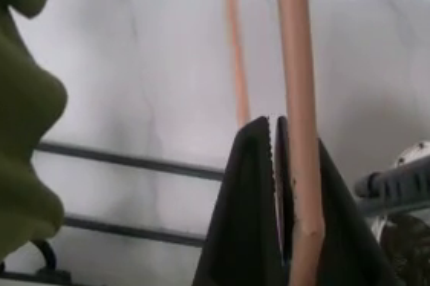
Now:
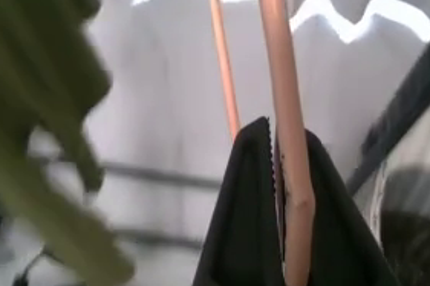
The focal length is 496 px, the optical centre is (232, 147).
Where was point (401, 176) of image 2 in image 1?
hidden
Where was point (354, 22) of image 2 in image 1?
out of view
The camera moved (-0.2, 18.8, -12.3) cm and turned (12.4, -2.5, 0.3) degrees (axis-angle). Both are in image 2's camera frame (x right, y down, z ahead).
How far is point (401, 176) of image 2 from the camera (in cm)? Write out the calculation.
In image 1: hidden, so can't triangulate
Depth by eye ≈ 90.5 cm
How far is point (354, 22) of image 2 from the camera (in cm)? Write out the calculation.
In image 1: out of view, so can't triangulate
Depth by eye ≈ 131.2 cm
